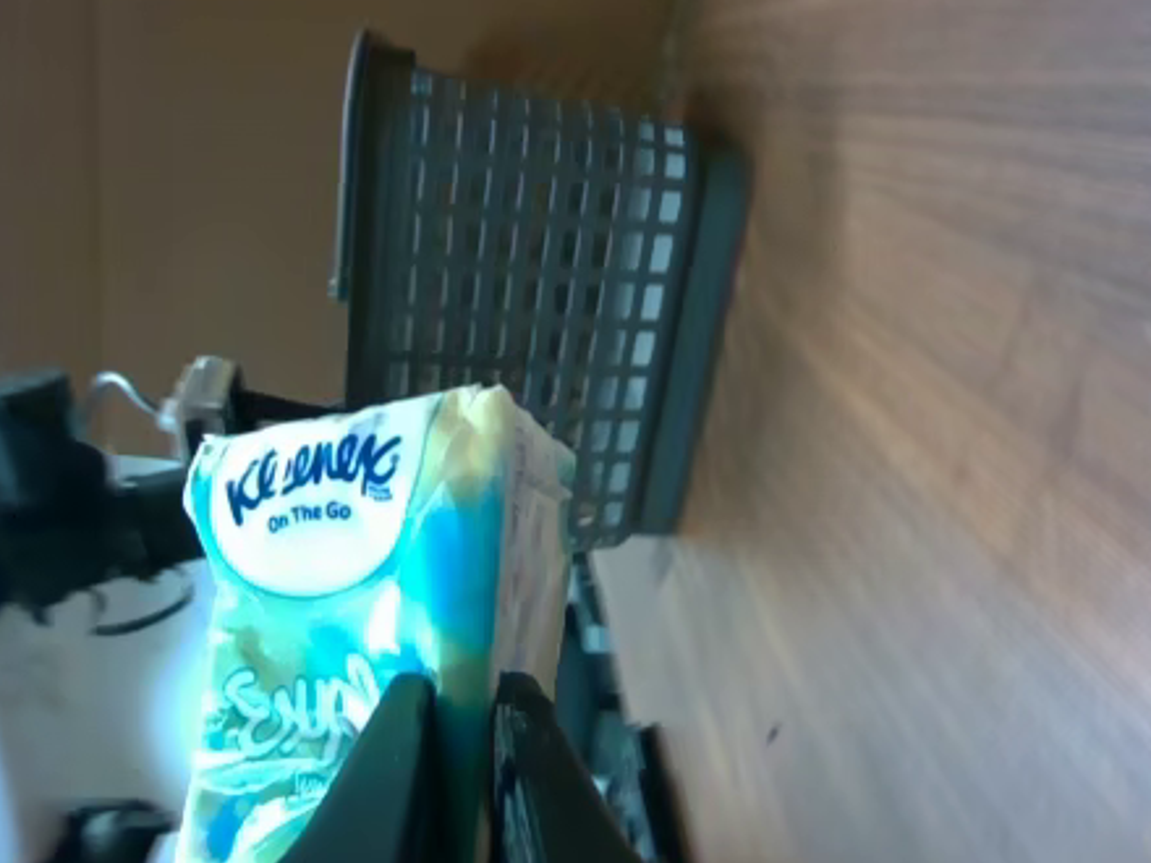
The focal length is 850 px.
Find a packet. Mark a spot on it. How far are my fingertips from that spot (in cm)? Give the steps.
Where the fingertips would meet: at (463, 712), depth: about 9.5 cm
Packet: at (377, 516), depth: about 9.8 cm
Forward = object depth - fingertip depth = 9.8 - 9.5 = 0.3 cm
Right of the fingertips: about -1.0 cm
Down from the fingertips: about -2.1 cm
Distance = sqrt(forward^2 + right^2 + down^2) = sqrt(0.3^2 + (-1.0)^2 + (-2.1)^2) = 2.3 cm
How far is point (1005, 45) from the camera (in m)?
0.323
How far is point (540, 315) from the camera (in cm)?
61.8
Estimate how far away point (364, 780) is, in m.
0.068
